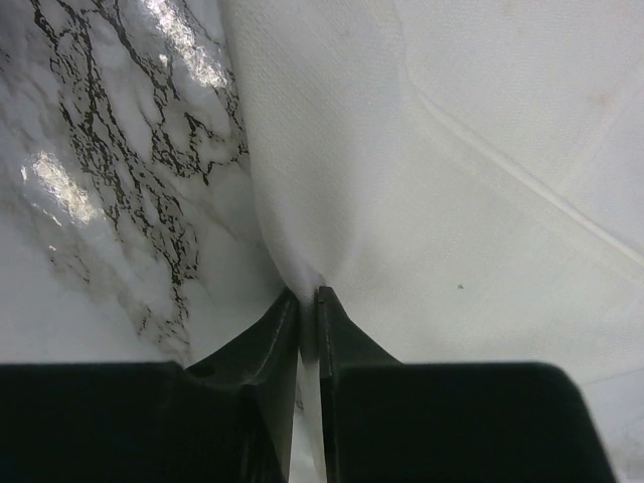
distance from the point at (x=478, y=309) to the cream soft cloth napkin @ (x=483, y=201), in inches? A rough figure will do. The distance is about 2 in.
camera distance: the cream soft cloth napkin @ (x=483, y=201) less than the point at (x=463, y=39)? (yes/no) no
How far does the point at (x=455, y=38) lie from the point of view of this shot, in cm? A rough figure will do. It's about 14 cm away.
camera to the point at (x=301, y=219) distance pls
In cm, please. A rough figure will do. About 14 cm.
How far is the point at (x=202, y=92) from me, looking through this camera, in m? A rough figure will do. It's roughly 0.13 m from the lens.
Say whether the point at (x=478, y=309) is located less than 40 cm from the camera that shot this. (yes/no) yes
